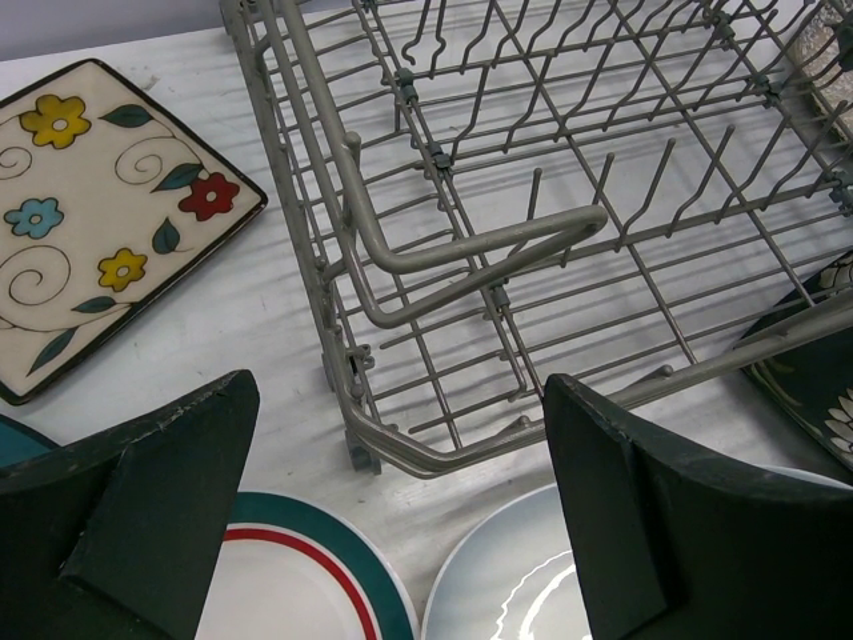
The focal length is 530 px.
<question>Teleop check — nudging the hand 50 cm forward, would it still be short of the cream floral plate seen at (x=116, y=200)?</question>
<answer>Nope</answer>
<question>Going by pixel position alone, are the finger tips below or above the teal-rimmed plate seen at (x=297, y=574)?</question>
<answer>Above</answer>
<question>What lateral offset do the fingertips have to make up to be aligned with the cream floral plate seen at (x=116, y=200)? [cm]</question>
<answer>22 cm to the left</answer>
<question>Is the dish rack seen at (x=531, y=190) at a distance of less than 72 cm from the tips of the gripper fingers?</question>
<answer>Yep</answer>
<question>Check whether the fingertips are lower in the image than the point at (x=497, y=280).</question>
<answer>Yep</answer>
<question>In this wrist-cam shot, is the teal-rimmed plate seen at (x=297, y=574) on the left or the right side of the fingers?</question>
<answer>Left</answer>
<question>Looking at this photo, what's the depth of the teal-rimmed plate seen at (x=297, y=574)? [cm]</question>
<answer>30 cm</answer>
